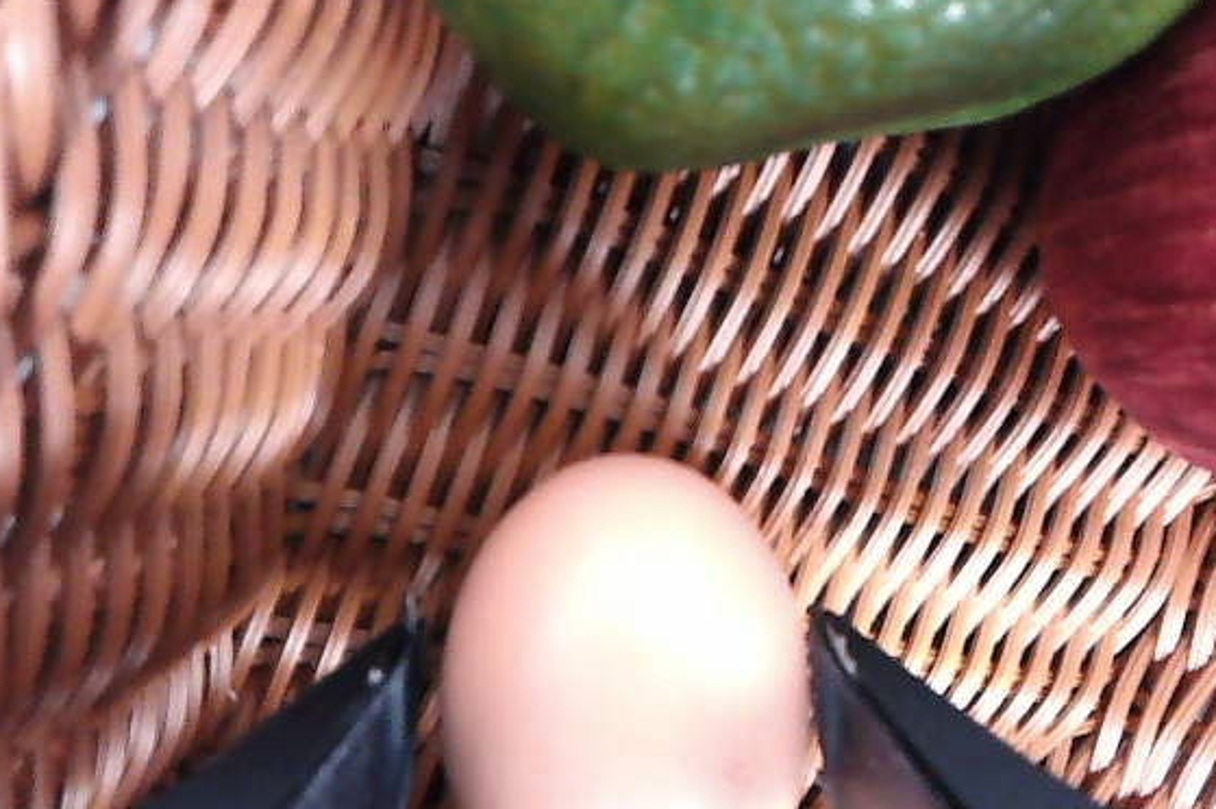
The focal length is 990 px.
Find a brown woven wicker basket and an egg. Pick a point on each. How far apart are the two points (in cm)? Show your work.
Brown woven wicker basket: at (623, 344), depth ≈ 13.2 cm
Egg: at (623, 694), depth ≈ 10.3 cm
Difference in the image plane ≈ 3.8 cm
Depth difference = 13.2 − 10.3 = 2.9 cm
Distance = √(difference in the image plane² + depth difference²) = √(3.8² + 2.9²) = 4.8 cm
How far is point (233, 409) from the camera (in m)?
0.106
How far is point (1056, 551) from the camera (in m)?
0.151
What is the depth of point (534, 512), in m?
0.114
